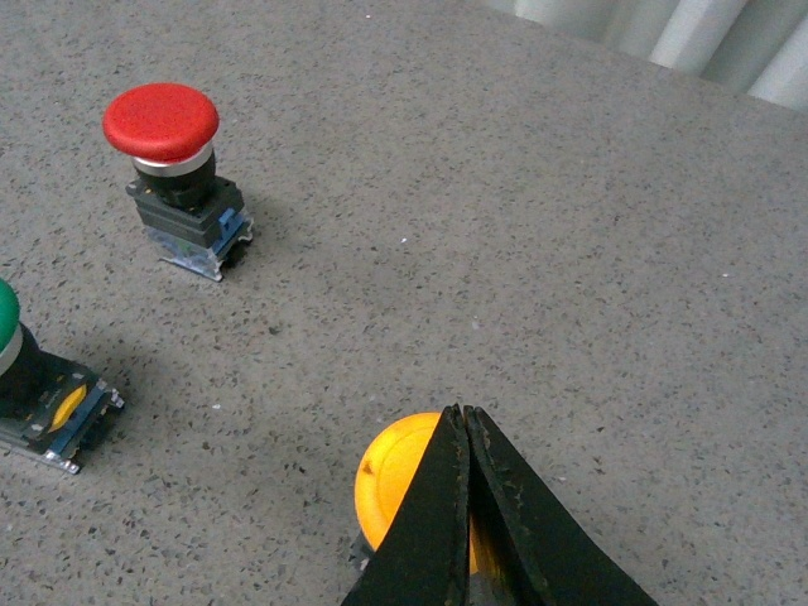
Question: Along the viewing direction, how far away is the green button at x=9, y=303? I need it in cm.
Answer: 14.0

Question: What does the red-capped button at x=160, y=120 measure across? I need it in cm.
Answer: 3.8

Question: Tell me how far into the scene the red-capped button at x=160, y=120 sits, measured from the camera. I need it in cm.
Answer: 17.6

